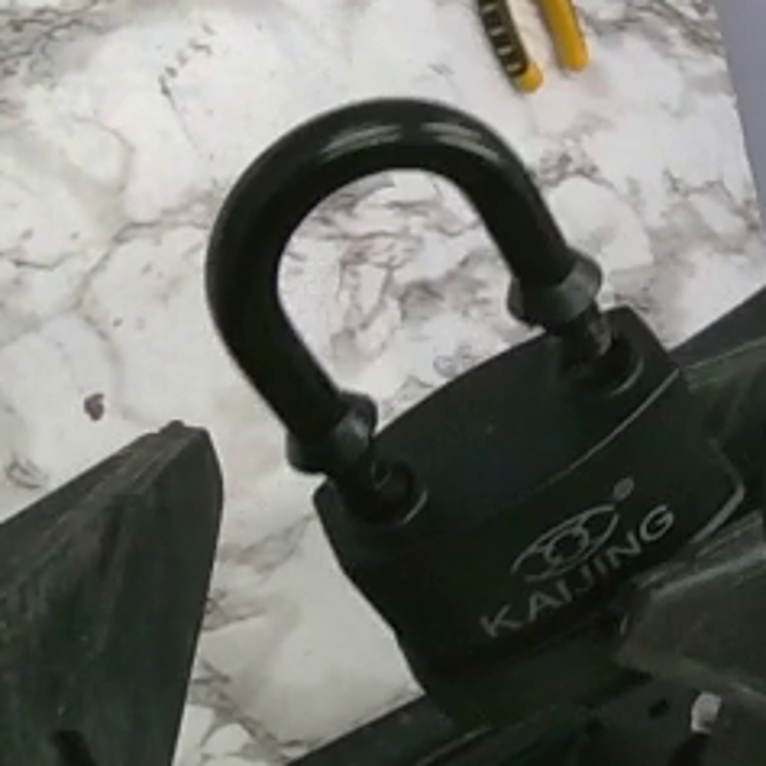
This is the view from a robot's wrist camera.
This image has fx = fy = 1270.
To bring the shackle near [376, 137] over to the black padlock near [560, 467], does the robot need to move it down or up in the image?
Down.
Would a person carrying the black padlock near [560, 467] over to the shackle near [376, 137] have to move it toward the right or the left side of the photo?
Left.
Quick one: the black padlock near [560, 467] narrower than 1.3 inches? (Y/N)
N.
